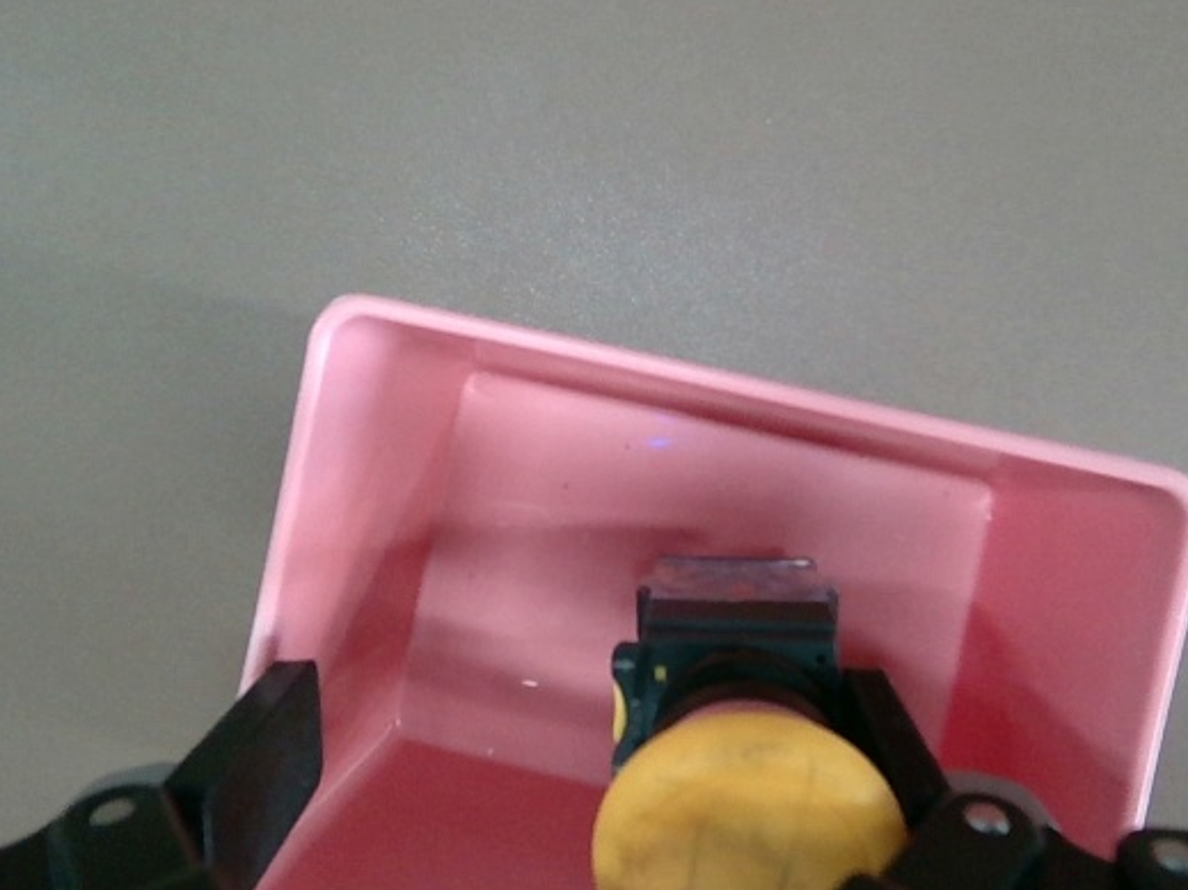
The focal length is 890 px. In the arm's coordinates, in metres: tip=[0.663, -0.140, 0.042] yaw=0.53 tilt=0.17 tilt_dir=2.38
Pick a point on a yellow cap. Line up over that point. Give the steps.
Yellow cap: pixel (745, 811)
Spot straight below the gripper: (608, 629)
Offset right in the picture ≈ 0.026 m
Offset up in the picture ≈ 0.001 m
Picture right, in the arm's axes = (cos(yaw), sin(yaw)) = (cos(0.53), sin(0.53)) = (0.863, 0.506)
Picture up, in the arm's axes = (-sin(yaw), cos(yaw)) = (-0.506, 0.863)
Move = offset right × picture right + offset up × picture up = 0.026 × (0.863, 0.506) + 0.001 × (-0.506, 0.863) = (0.022, 0.014) m
New position = tip + move = (0.663, -0.140) + (0.022, 0.014) = (0.685, -0.126) m
Length of the move = √(0.022² + 0.014²) = 0.026 m
Lined up before moving (within 0.02 m)? 0.026 ≥ 0.02, so no
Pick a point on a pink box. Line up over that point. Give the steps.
Pink box: pixel (490, 479)
Spot straight below the gripper: (608, 629)
Offset right in the picture ≈ -0.027 m
Offset up in the picture ≈ 0.035 m
Picture right, in the arm's axes = (cos(yaw), sin(yaw)) = (cos(0.53), sin(0.53)) = (0.863, 0.506)
Picture up, in the arm's axes = (-sin(yaw), cos(yaw)) = (-0.506, 0.863)
Move = offset right × picture right + offset up × picture up = -0.027 × (0.863, 0.506) + 0.035 × (-0.506, 0.863) = (-0.041, 0.017) m
New position = tip + move = (0.663, -0.140) + (-0.041, 0.017) = (0.622, -0.123) m
Length of the move = √((-0.041)² + 0.017²) = 0.044 m
Lined up before moving (within 0.02 m)? 0.044 ≥ 0.02, so no
